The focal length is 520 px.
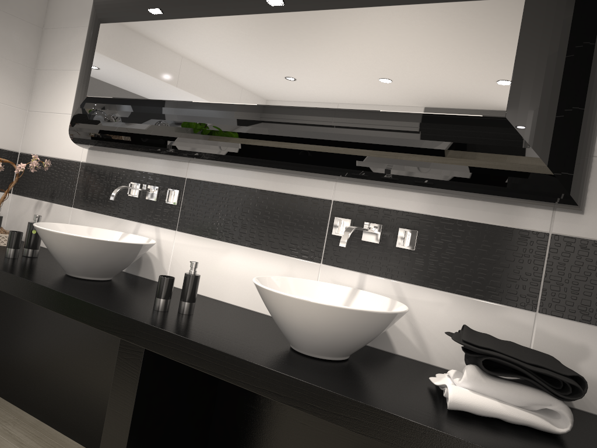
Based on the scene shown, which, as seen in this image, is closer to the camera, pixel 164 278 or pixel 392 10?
pixel 392 10

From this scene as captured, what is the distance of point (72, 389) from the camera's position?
2650 millimetres

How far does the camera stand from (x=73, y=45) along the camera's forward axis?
327 centimetres

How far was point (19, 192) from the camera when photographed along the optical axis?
133 inches

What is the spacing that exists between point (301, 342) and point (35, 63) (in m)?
2.83

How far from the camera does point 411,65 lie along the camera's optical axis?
1.84 meters

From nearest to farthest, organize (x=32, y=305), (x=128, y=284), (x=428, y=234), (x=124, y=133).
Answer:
(x=428, y=234) → (x=128, y=284) → (x=124, y=133) → (x=32, y=305)

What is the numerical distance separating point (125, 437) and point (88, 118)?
1661 mm

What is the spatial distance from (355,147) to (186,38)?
1039 millimetres

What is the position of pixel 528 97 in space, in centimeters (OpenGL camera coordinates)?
(73, 35, -164)

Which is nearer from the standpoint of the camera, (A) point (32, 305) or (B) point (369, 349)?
(B) point (369, 349)

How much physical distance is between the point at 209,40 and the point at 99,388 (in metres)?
1.76

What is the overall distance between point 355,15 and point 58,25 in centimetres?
232

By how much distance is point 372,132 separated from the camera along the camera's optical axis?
6.23 feet

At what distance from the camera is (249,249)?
95.2 inches

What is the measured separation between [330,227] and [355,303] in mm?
356

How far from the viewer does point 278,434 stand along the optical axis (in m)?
2.03

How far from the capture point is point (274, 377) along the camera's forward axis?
152 centimetres

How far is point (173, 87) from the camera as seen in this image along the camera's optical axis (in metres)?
2.42

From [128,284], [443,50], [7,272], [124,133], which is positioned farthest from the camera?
[124,133]

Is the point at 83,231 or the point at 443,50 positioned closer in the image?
the point at 443,50

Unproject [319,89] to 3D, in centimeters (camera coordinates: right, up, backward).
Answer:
(8, 46, -202)

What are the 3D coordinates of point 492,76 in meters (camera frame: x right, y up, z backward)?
(0.64, 0.43, -1.69)
